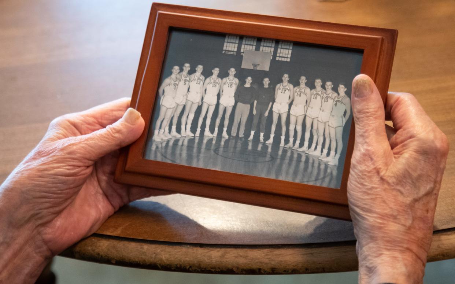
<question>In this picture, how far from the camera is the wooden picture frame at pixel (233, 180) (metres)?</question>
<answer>Roughly 0.522 metres from the viewpoint.</answer>
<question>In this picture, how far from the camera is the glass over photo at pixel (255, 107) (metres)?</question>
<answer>Roughly 0.535 metres from the viewpoint.</answer>
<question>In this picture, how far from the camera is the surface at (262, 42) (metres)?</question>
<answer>Roughly 0.540 metres from the viewpoint.</answer>
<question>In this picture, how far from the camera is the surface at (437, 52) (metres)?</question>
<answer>Roughly 0.634 metres from the viewpoint.</answer>
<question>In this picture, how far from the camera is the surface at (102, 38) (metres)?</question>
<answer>Roughly 0.709 metres from the viewpoint.</answer>
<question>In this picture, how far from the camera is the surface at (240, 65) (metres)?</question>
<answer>Roughly 0.541 metres from the viewpoint.</answer>
